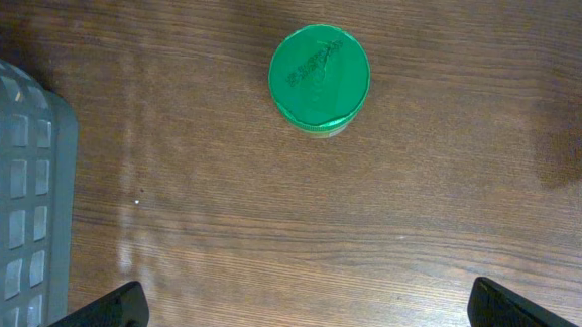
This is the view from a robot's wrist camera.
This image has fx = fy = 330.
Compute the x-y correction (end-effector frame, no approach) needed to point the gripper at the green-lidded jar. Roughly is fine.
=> right by 7 millimetres, up by 45 millimetres
